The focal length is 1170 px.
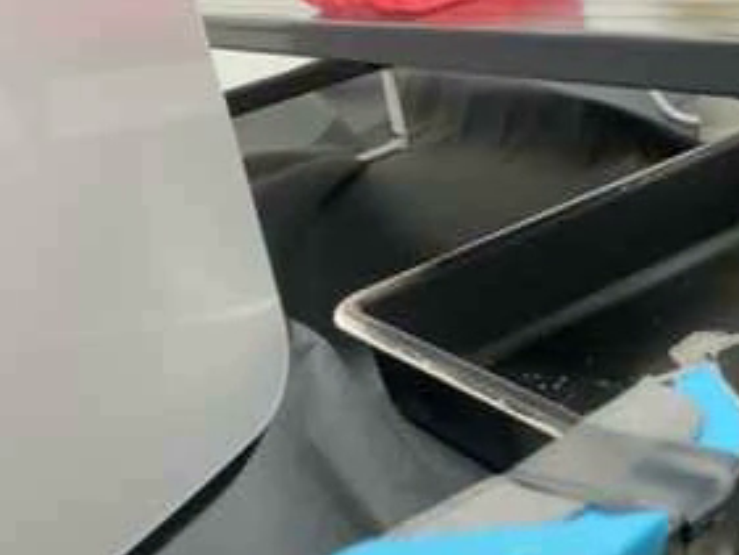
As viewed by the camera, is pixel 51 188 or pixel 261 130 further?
pixel 261 130

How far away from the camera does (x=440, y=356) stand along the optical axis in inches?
14.80

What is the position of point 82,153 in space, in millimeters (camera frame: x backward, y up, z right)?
(-351, 35, -80)

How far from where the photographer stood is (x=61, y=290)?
349mm

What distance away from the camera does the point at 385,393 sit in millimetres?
420

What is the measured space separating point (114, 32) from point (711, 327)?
23.6 centimetres

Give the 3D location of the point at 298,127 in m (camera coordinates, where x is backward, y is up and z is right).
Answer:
(-0.806, 0.101, -0.047)

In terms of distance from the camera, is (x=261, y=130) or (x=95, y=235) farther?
(x=261, y=130)

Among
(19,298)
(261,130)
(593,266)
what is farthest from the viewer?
(261,130)

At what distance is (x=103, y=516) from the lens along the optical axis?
0.366m

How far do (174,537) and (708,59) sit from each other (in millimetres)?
239

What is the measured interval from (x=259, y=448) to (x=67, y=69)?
0.140 m

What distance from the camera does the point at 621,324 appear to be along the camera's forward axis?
0.455 metres

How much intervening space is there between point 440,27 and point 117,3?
0.103 meters

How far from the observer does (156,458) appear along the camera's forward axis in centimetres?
38.0

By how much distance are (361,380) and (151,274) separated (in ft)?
0.305

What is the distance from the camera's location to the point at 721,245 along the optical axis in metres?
0.498

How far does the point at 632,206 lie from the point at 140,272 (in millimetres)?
205

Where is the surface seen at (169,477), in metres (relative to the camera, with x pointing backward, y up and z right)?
(-0.385, -0.063, -0.062)

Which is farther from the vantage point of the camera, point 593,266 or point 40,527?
point 593,266

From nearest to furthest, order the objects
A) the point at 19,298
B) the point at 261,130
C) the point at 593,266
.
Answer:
the point at 19,298 → the point at 593,266 → the point at 261,130

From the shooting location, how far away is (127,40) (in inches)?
14.20

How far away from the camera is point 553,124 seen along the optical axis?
0.691 m
